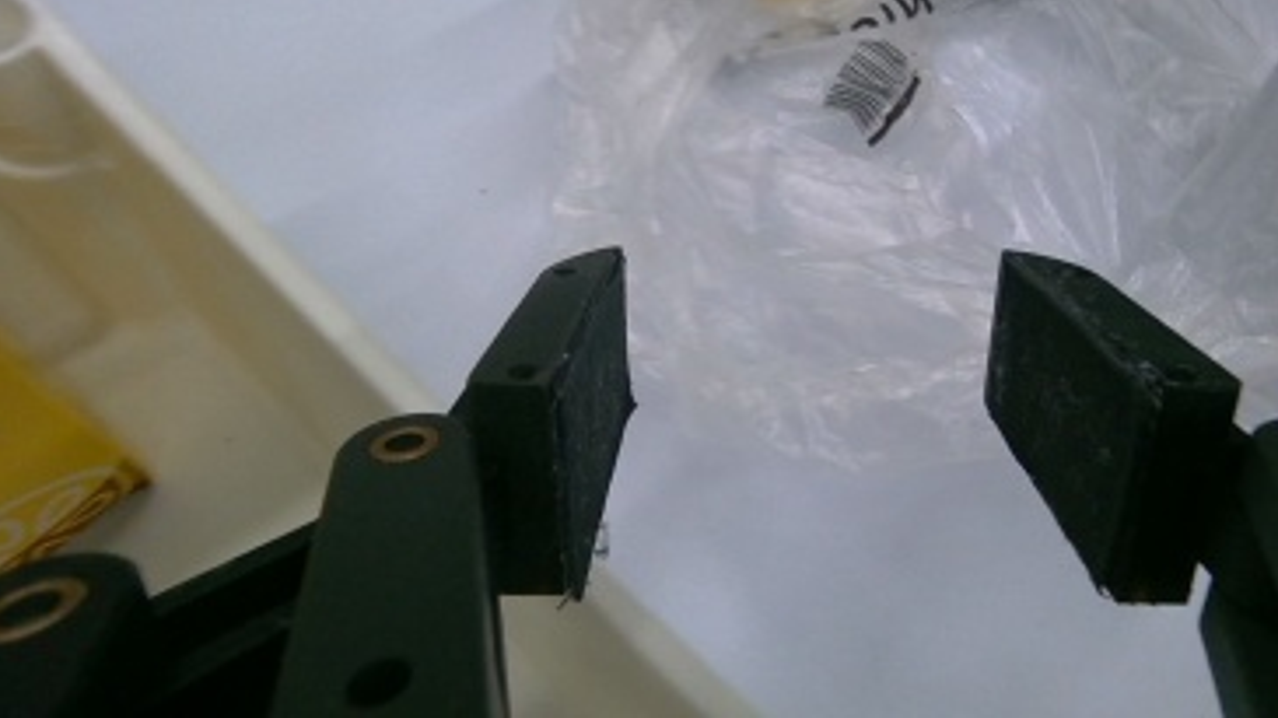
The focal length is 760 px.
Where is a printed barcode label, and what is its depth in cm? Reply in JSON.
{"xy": [870, 89], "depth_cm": 25.6}
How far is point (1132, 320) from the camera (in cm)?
8.4
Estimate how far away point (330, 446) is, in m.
0.17
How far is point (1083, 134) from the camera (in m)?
0.30
